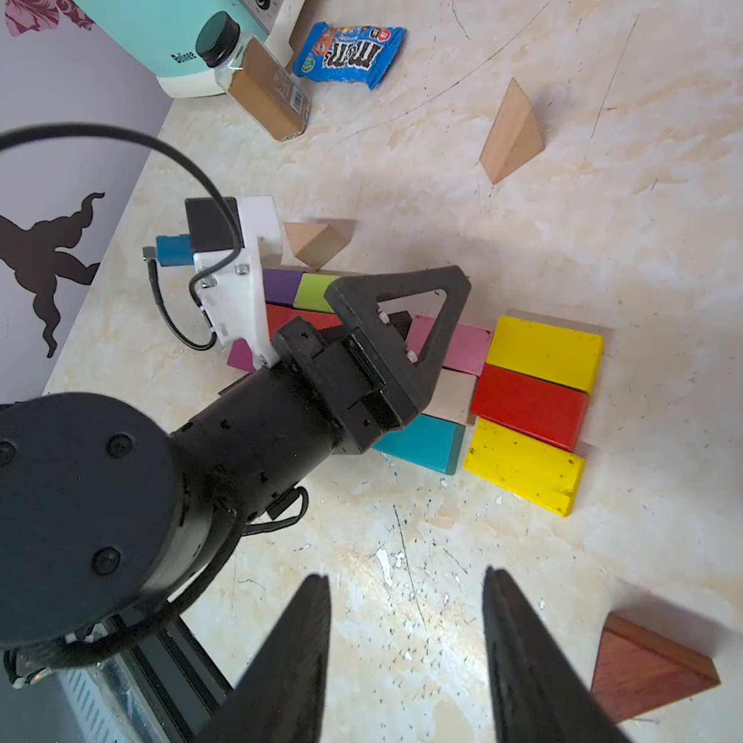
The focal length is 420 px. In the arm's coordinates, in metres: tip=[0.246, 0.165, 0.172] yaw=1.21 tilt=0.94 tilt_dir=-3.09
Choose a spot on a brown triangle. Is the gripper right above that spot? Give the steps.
Brown triangle: at (651, 672)
Where the gripper would land: (551, 558)
Offset right in the image: about 0.041 m
Offset up in the image: about -0.038 m
Image right, in the arm's axes = (cos(yaw), sin(yaw)) = (cos(1.21), sin(1.21)) = (0.353, 0.936)
Image up, in the arm's axes = (-sin(yaw), cos(yaw)) = (-0.936, 0.353)
Move = offset right * image right + offset up * image up = 0.041 * (0.353, 0.936) + (-0.038) * (-0.936, 0.353) = (0.050, 0.025) m
Target = tip + move = (0.246, 0.165) + (0.050, 0.025) = (0.296, 0.190) m
Distance to move = sqrt(0.050^2 + 0.025^2) = 0.056 m
Lined up (within 0.02 m)? 0.056 >= 0.02, so no
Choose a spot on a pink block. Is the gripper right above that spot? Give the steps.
Pink block: at (470, 338)
Where the gripper would land: (551, 558)
Offset right in the image: about -0.033 m
Offset up in the image: about 0.121 m
Image right, in the arm's axes = (cos(yaw), sin(yaw)) = (cos(1.21), sin(1.21)) = (0.353, 0.936)
Image up, in the arm's axes = (-sin(yaw), cos(yaw)) = (-0.936, 0.353)
Move = offset right * image right + offset up * image up = -0.033 * (0.353, 0.936) + 0.121 * (-0.936, 0.353) = (-0.125, 0.012) m
Target = tip + move = (0.246, 0.165) + (-0.125, 0.012) = (0.121, 0.177) m
Distance to move = sqrt((-0.125)^2 + 0.012^2) = 0.126 m
Lined up (within 0.02 m)? 0.126 >= 0.02, so no
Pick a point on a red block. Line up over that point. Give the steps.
Red block: at (524, 404)
Where the gripper would land: (551, 558)
Offset right in the image: about -0.003 m
Offset up in the image: about 0.078 m
Image right, in the arm's axes = (cos(yaw), sin(yaw)) = (cos(1.21), sin(1.21)) = (0.353, 0.936)
Image up, in the arm's axes = (-sin(yaw), cos(yaw)) = (-0.936, 0.353)
Move = offset right * image right + offset up * image up = -0.003 * (0.353, 0.936) + 0.078 * (-0.936, 0.353) = (-0.074, 0.025) m
Target = tip + move = (0.246, 0.165) + (-0.074, 0.025) = (0.172, 0.190) m
Distance to move = sqrt((-0.074)^2 + 0.025^2) = 0.078 m
Lined up before moving (within 0.02 m)? 0.078 >= 0.02, so no
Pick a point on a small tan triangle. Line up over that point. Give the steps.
Small tan triangle: at (313, 238)
Where the gripper would land: (551, 558)
Offset right in the image: about -0.157 m
Offset up in the image: about 0.224 m
Image right, in the arm's axes = (cos(yaw), sin(yaw)) = (cos(1.21), sin(1.21)) = (0.353, 0.936)
Image up, in the arm's axes = (-sin(yaw), cos(yaw)) = (-0.936, 0.353)
Move = offset right * image right + offset up * image up = -0.157 * (0.353, 0.936) + 0.224 * (-0.936, 0.353) = (-0.265, -0.068) m
Target = tip + move = (0.246, 0.165) + (-0.265, -0.068) = (-0.019, 0.097) m
Distance to move = sqrt((-0.265)^2 + (-0.068)^2) = 0.274 m
Lined up before moving (within 0.02 m)? 0.274 >= 0.02, so no
